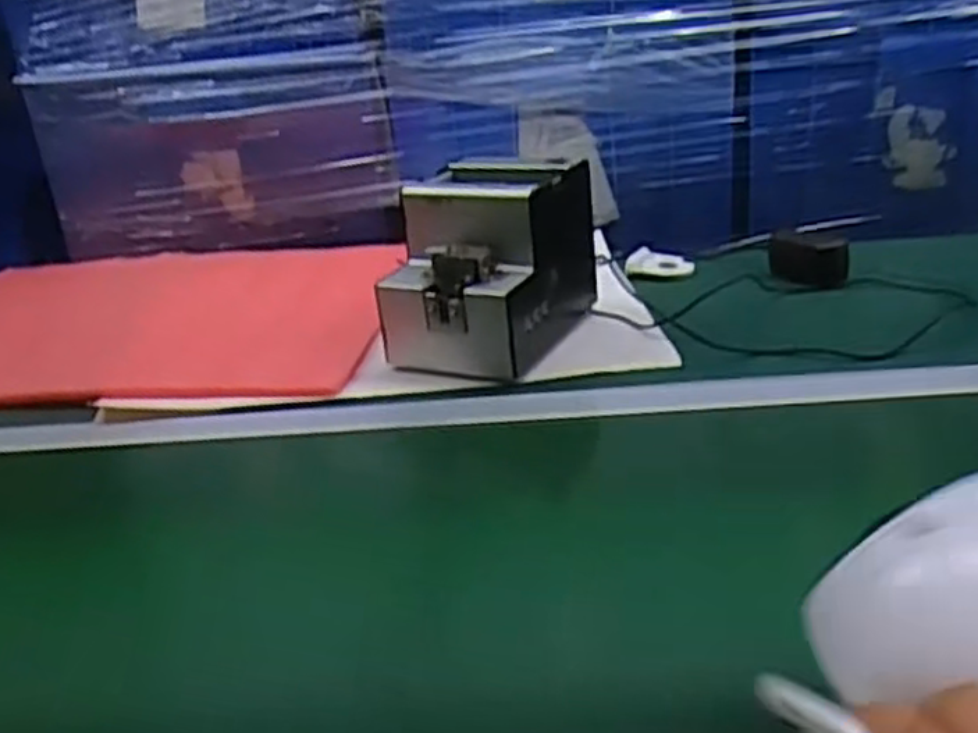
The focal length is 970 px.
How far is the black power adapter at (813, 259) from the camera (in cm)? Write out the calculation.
Endpoints: (768, 256), (849, 263)
Physical size ≈ 8.2 cm
Size in the image = √((849 - 768)² + (263 - 256)²) = 81 px
Depth = focal length × physical size / size in the image = 970 × 8.2 / 81 = 98.2 cm
